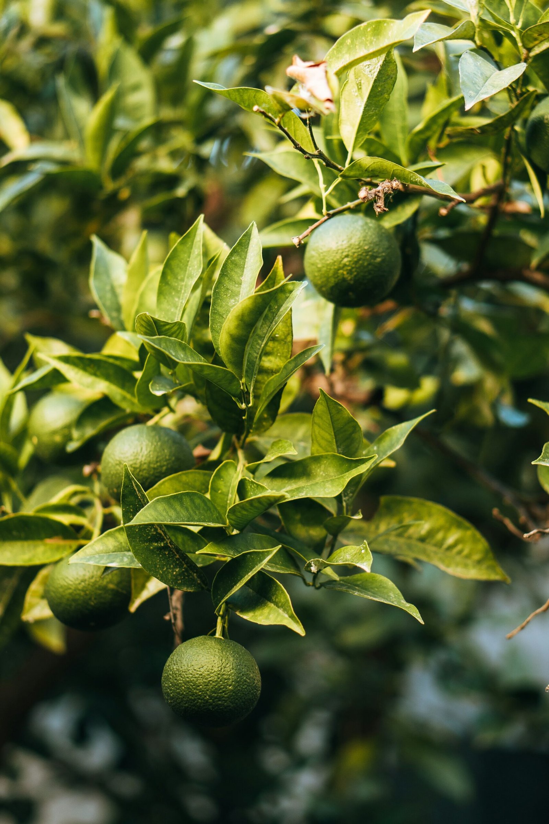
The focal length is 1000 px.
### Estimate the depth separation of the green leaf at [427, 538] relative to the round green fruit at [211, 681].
120 millimetres

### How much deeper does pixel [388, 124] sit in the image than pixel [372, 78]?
84 millimetres

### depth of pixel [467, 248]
717 millimetres

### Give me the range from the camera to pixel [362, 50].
519 millimetres

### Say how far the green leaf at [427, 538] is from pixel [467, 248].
231 millimetres

